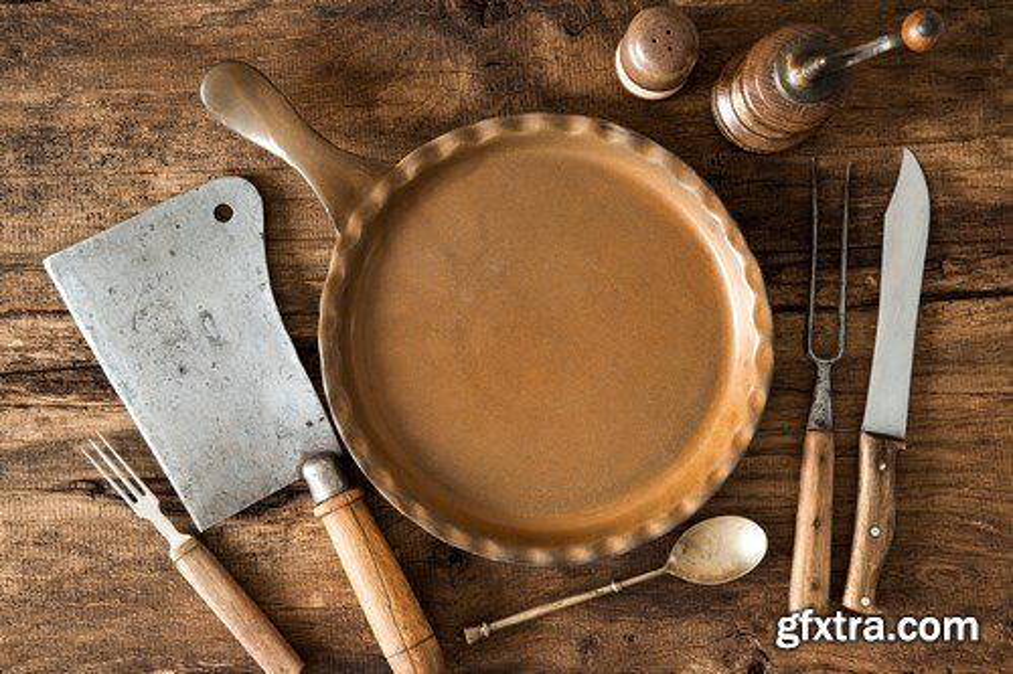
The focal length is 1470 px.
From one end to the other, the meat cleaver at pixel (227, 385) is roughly 12 inches.
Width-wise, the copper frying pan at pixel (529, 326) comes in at 10 inches.
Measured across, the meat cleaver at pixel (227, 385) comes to 4 inches.
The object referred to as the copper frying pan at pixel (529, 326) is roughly 15 inches long.
